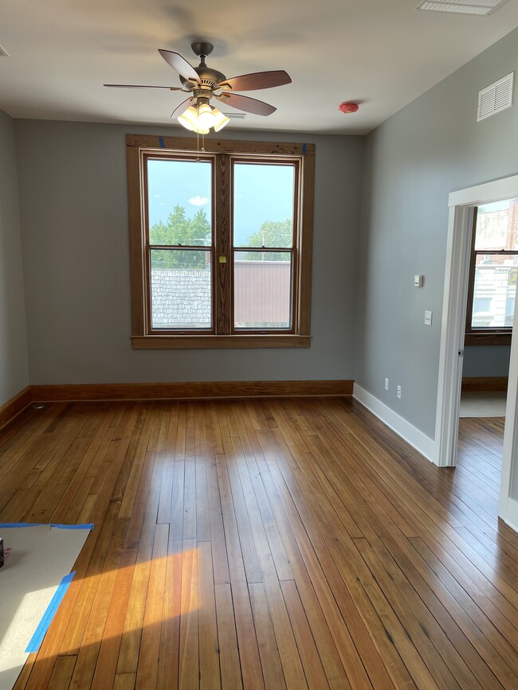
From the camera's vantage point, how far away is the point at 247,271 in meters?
5.63

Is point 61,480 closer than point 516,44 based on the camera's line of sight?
No

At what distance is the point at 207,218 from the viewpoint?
5469 mm

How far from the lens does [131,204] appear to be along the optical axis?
522 cm

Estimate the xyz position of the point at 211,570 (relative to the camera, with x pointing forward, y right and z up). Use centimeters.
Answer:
(249, -24, -115)

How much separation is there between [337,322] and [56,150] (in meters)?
3.56

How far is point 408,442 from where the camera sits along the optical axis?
14.3ft

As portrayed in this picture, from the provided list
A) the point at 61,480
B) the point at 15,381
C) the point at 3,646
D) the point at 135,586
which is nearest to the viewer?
the point at 3,646

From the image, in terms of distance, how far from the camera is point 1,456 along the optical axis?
3938 mm

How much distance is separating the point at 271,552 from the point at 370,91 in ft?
11.8

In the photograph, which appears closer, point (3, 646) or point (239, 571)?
point (3, 646)

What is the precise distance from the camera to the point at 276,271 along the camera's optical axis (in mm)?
5676

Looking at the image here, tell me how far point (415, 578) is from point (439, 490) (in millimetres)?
1110

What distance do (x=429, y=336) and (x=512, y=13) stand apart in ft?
7.25

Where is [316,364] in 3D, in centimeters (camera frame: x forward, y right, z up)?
(581, 69, -24)

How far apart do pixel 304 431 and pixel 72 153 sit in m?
3.71

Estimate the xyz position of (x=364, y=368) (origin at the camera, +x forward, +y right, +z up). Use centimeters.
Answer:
(552, 119, -26)

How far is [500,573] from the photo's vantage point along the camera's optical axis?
248 cm

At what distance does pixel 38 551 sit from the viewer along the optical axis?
8.59ft

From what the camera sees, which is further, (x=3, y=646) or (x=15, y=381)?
(x=15, y=381)

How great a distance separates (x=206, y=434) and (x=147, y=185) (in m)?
2.81

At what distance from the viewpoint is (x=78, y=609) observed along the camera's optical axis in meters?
2.19

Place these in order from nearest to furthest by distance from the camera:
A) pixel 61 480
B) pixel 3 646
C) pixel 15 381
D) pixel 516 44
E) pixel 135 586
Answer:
pixel 3 646 < pixel 135 586 < pixel 516 44 < pixel 61 480 < pixel 15 381
